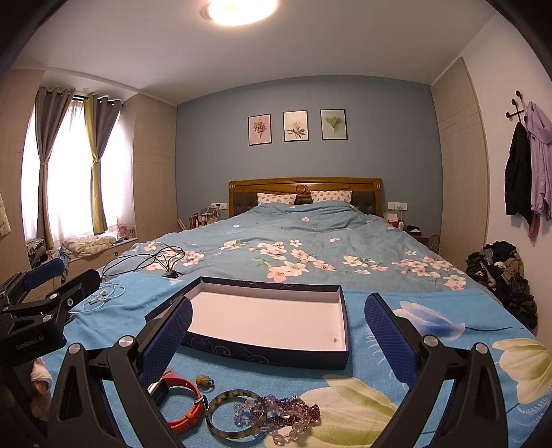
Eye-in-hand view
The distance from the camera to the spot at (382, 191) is 84.8 inches.
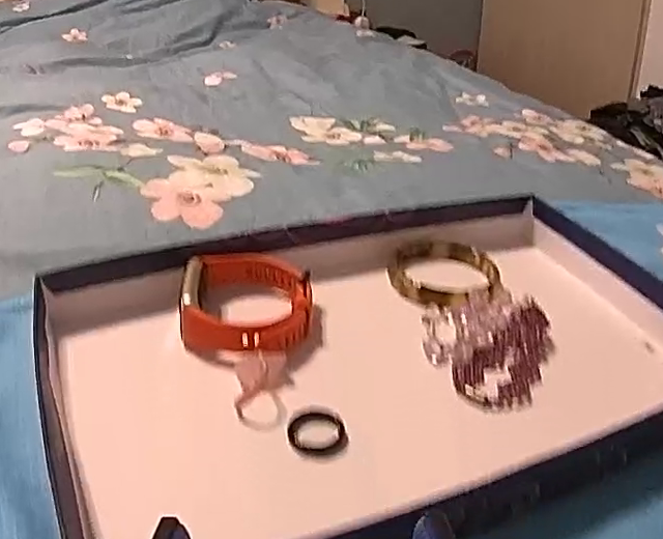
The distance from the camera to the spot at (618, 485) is 8.7 inches.
